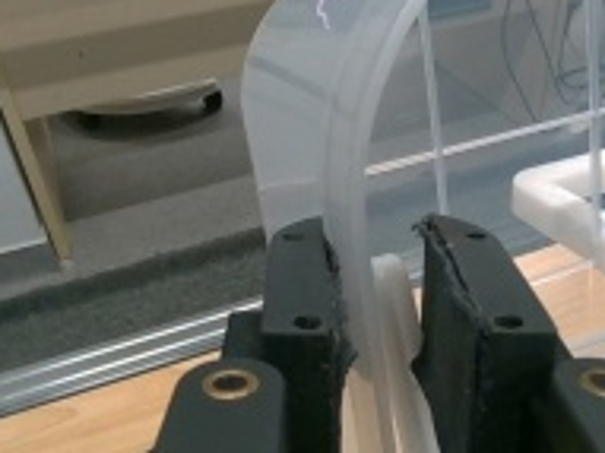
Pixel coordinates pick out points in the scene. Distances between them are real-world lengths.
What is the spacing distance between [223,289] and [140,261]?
0.201m

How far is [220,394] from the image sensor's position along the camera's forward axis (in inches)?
2.77

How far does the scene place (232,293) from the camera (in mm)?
1318

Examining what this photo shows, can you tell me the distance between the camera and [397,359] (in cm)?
10.7

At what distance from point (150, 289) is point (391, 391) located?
1.270 m

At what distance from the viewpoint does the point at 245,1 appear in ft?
4.194

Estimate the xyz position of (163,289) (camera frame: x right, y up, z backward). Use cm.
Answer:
(-26.9, -12.3, -133.5)

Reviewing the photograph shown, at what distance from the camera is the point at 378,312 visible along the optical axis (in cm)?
10.6

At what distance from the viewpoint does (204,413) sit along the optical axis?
6.7cm

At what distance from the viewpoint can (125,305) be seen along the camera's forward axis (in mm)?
1310

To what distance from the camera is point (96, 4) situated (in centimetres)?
118.9

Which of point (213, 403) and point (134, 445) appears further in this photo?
point (134, 445)

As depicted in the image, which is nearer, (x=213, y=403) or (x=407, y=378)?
(x=213, y=403)

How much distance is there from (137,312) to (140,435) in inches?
37.76

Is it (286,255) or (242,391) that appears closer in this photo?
(242,391)

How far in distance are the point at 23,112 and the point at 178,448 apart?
4.258ft

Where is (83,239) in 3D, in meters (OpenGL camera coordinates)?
(-0.466, -0.027, -1.473)
